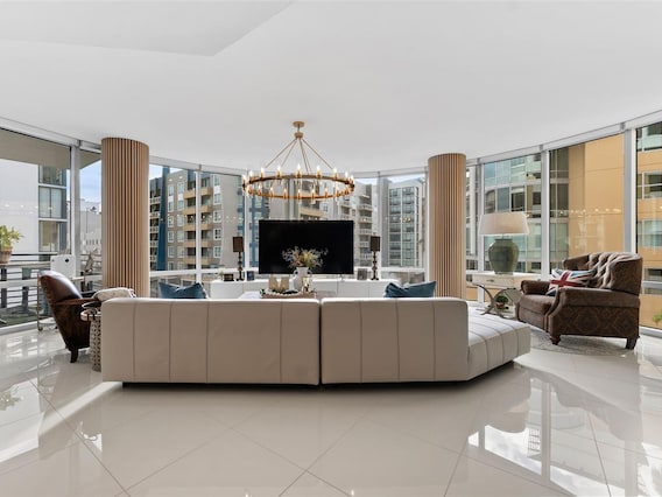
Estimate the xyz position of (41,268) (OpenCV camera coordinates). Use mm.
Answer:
(-3959, 279, 4584)

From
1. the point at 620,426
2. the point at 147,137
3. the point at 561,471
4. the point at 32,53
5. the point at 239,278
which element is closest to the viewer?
the point at 561,471

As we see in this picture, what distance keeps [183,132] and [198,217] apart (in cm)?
219

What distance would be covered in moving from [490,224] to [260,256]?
3.72 m

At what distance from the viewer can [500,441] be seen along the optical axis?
6.25ft

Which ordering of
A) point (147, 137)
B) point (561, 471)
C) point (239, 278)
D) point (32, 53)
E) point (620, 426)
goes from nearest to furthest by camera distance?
point (561, 471), point (620, 426), point (32, 53), point (147, 137), point (239, 278)

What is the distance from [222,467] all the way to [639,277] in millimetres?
4351

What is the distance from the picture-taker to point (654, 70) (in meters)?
3.17

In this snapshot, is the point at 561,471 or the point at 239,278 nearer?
the point at 561,471

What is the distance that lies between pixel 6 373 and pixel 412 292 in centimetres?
351

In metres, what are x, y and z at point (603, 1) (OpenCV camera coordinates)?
(1.71, -1.56, 2.27)

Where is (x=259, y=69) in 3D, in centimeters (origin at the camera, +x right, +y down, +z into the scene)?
(-62, -154, 297)

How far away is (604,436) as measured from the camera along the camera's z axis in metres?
1.98

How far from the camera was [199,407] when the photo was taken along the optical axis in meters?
2.25

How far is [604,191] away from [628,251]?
2.91 feet

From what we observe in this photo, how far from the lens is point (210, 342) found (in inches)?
97.0

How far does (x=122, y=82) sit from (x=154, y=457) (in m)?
3.12

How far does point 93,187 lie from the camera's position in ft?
16.8

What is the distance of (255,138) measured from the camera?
4738 millimetres

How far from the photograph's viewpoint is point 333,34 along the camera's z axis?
2.50 metres

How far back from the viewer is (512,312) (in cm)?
425

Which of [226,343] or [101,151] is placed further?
[101,151]

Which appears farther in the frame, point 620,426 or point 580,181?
point 580,181
